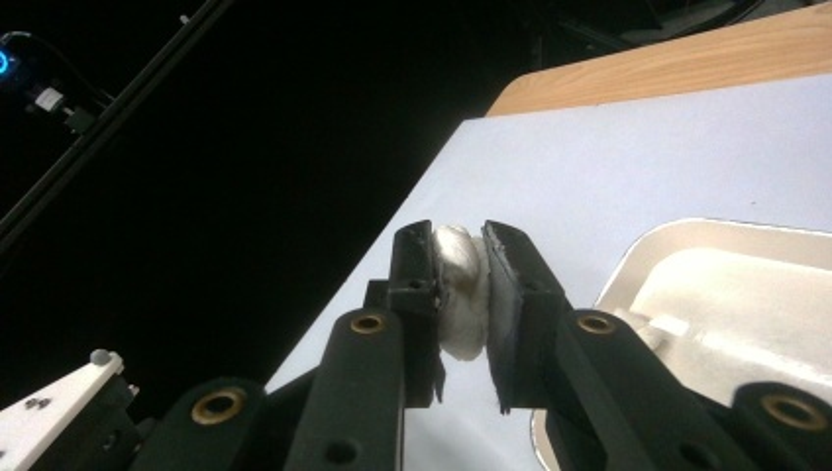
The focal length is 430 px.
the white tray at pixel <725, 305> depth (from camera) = 203 millimetres
